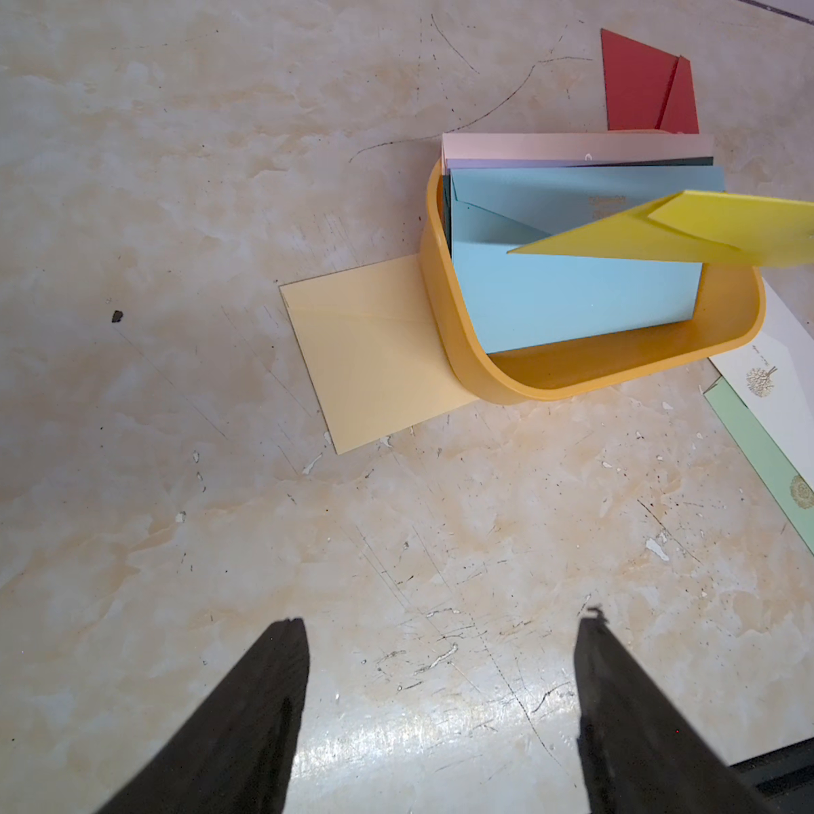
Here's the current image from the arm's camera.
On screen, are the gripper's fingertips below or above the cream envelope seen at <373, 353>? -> below
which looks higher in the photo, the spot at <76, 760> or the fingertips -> the fingertips
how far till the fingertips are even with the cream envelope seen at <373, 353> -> 0.222 meters
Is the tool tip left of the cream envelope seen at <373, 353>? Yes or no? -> no
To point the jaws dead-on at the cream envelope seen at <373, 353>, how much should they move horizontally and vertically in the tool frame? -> left: 0.038 meters / down: 0.029 meters
